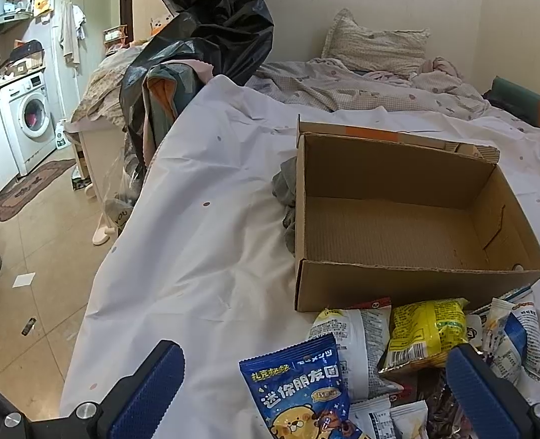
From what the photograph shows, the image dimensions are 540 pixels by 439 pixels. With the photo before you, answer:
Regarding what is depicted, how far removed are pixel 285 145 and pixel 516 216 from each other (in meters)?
0.458

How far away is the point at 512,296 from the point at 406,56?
1.602 m

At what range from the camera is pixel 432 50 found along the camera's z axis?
1454 millimetres

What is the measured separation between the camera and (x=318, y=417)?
6.88 inches

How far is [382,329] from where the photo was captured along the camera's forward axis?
0.251 m

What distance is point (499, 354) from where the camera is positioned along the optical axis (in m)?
0.207

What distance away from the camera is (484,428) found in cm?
5.7

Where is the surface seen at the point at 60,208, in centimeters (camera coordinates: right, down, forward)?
(-121.6, -10.1, 149.5)

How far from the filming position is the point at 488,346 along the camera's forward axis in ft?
0.679

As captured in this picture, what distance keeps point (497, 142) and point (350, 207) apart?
64.5cm

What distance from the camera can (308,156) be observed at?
1.231ft

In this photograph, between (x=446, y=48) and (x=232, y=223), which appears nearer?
(x=232, y=223)

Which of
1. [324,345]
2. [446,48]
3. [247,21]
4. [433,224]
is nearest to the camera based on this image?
[324,345]

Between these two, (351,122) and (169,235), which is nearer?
(169,235)

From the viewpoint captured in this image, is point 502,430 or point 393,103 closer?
point 502,430

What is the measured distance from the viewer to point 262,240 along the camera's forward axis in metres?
0.407

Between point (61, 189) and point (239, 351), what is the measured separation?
197.9 centimetres

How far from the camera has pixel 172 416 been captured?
0.214m

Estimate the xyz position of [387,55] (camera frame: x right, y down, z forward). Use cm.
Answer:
(58.9, -90.6, 141.5)

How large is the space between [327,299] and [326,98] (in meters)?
0.842

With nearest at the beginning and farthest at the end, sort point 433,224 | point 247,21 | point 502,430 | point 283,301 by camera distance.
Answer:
point 502,430 < point 283,301 < point 433,224 < point 247,21

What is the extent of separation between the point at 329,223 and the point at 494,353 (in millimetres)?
253

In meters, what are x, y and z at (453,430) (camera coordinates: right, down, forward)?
(0.142, 0.166, 0.171)
